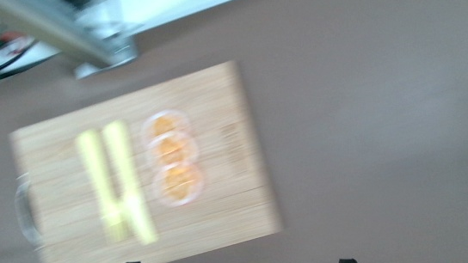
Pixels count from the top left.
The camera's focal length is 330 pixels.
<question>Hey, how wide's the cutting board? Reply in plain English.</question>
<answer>My estimate is 237mm.</answer>
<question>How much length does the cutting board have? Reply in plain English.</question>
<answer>Roughly 336mm at its longest.</answer>
